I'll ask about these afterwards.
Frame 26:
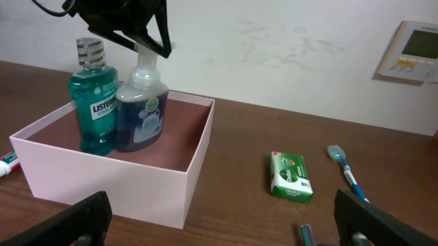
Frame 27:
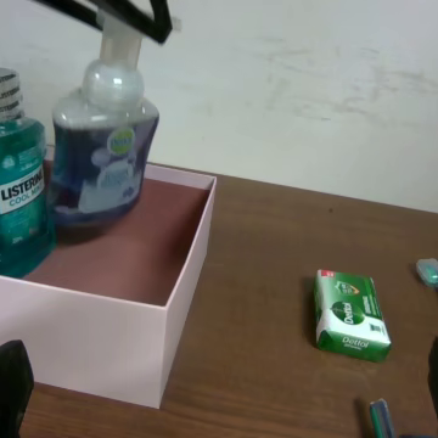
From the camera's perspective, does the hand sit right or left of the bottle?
right
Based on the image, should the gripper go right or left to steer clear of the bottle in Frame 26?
right
